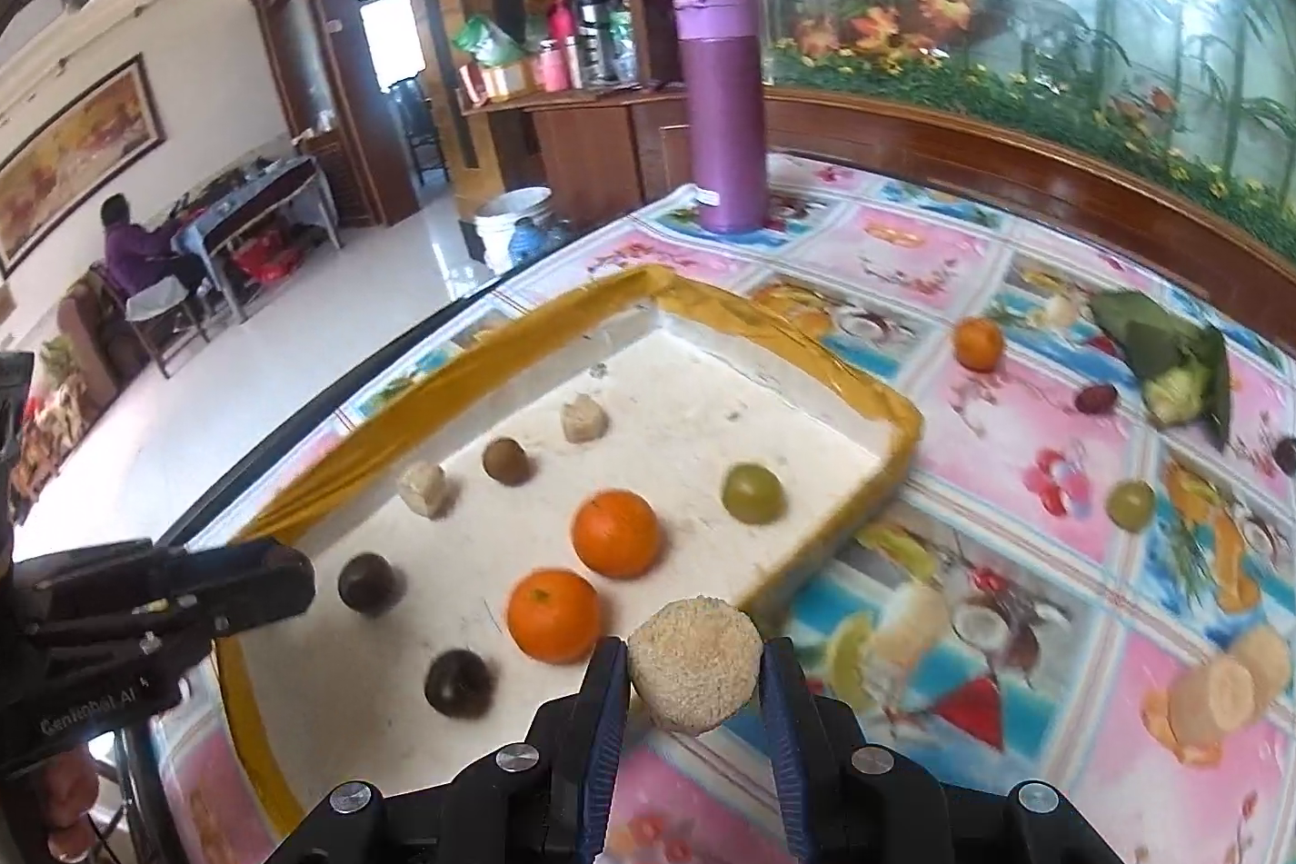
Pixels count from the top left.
[request] If the dark fruit at (456, 682) slid into the purple flask, which way would the purple flask get knocked from the camera's view, right or left?
[reply] Right
[request] If a crop box centered on the green fruit at (754, 498) were slid until it was centered on the dark fruit at (456, 682), would it slide right or left?
[reply] Left
[request] With +z pointing forward from the camera, does the purple flask have the greater z coordinate compared with the dark fruit at (456, 682)?
[reply] Yes
[request] Which wording, farther from or closer to, turns 'the purple flask is ___ the lens than the dark fruit at (456, 682)' into a correct statement?
[reply] Farther from
